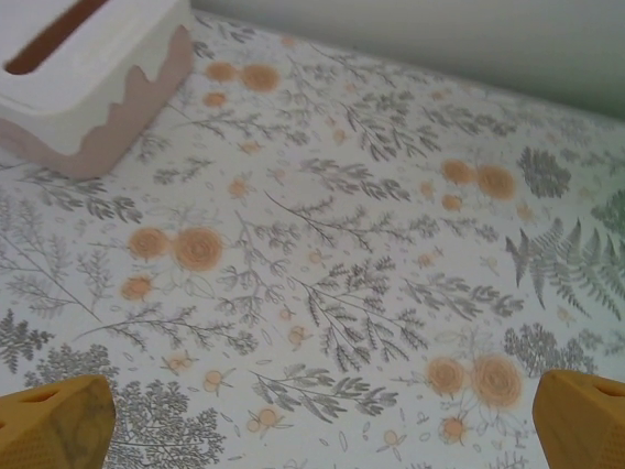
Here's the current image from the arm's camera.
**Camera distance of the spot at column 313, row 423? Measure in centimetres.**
The spot at column 313, row 423 sits 30.9 cm from the camera.

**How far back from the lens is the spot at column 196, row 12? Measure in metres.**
The spot at column 196, row 12 lies at roughly 0.485 m from the camera.

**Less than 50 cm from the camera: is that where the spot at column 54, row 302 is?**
yes

